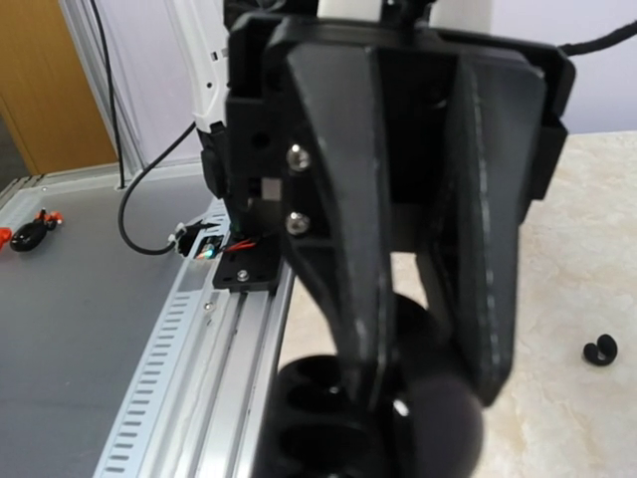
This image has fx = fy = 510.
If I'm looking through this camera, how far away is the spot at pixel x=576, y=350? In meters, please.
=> 0.375 m
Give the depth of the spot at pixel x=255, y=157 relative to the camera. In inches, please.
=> 5.7 in
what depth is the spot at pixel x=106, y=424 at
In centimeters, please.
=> 39.8 cm
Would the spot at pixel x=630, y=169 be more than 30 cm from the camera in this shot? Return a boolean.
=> True
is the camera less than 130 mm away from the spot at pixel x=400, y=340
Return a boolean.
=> True
